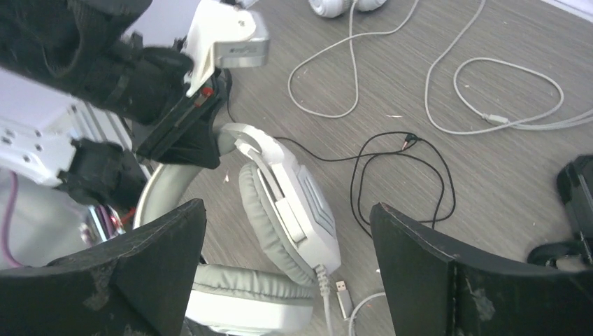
Between the spot at x=149, y=208 and the spot at x=568, y=102, the greater distance from the camera belongs to the spot at x=568, y=102.
The distance from the camera to the spot at x=473, y=27 is 52 centimeters.
The distance from the camera to the spot at x=553, y=48 is 47 centimeters.
